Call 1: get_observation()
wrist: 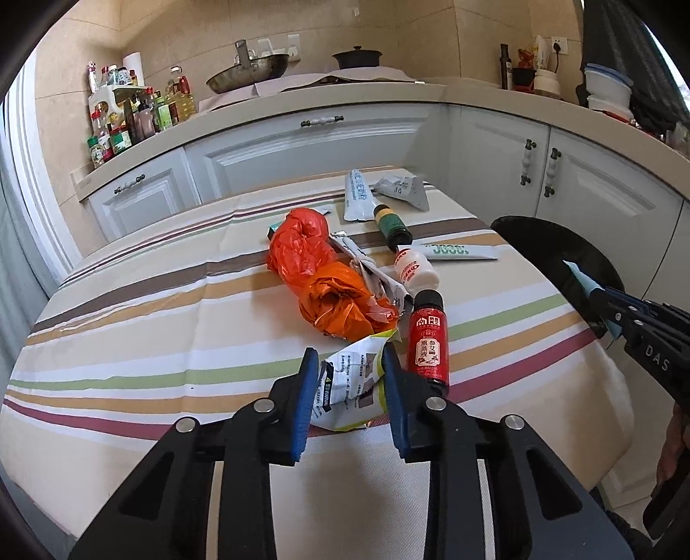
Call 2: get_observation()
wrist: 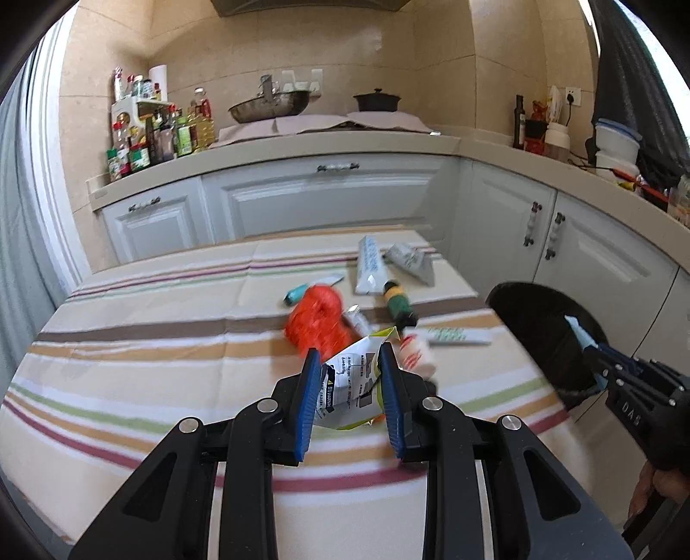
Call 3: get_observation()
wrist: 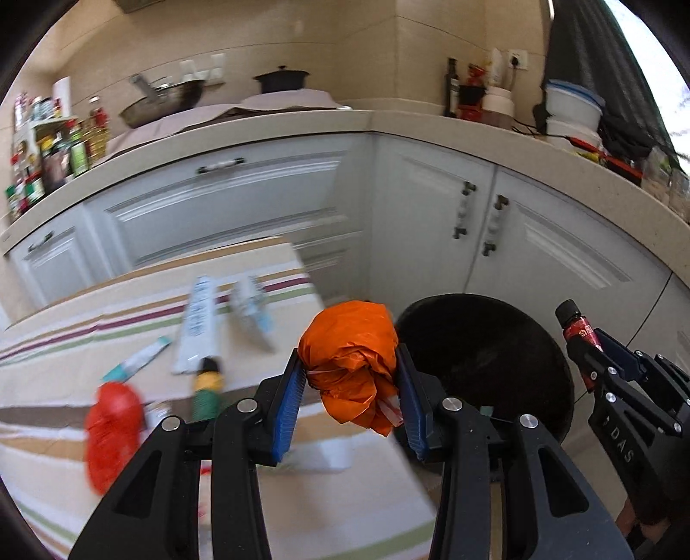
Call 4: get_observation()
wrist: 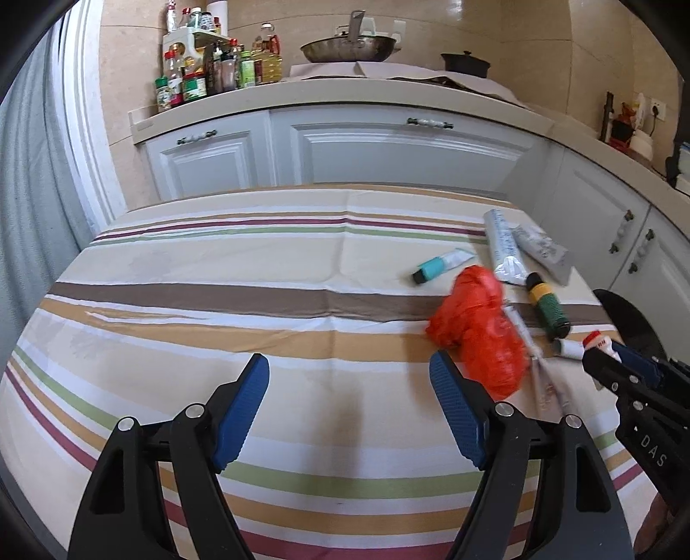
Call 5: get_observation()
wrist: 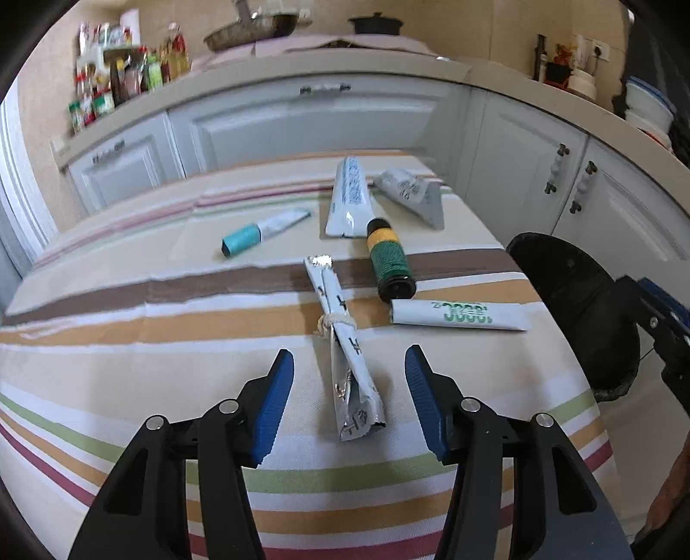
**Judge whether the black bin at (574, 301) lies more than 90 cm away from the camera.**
No.

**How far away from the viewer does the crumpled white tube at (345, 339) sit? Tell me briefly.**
13.0 cm from the camera.

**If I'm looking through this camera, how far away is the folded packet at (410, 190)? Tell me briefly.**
Its depth is about 22.0 cm.

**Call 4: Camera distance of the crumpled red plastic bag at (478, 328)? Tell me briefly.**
It's about 13.9 cm away.

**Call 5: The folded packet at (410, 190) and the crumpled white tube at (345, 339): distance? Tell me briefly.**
It's about 15.5 cm.

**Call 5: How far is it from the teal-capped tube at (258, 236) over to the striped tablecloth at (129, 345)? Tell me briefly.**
Just about 13.5 cm.

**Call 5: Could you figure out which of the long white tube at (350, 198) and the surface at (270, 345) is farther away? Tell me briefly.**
The long white tube at (350, 198) is further away.

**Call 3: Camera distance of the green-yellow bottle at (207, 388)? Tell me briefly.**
Roughly 16.1 cm from the viewpoint.

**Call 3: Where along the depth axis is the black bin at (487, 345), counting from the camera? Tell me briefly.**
39.2 cm.

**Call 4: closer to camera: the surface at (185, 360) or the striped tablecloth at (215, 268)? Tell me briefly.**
The surface at (185, 360) is in front.

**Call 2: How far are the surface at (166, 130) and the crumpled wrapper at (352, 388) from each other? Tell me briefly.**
~92.3 cm

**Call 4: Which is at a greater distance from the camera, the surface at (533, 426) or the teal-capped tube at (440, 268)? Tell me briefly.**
The teal-capped tube at (440, 268) is farther.

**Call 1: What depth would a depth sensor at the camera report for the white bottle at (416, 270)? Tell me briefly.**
Depth: 17.6 cm.

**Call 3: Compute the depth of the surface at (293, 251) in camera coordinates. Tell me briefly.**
Approximately 35.2 cm.

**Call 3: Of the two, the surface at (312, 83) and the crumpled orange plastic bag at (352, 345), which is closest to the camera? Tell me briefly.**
That would be the crumpled orange plastic bag at (352, 345).

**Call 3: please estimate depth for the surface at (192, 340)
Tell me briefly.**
Roughly 20.4 cm.

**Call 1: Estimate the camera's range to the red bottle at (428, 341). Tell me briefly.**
13.3 cm from the camera.

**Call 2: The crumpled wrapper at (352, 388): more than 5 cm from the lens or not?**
Yes.

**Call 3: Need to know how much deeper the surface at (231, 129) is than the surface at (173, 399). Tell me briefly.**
Approximately 30.8 cm.

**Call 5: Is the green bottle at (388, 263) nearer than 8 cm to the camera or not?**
No.

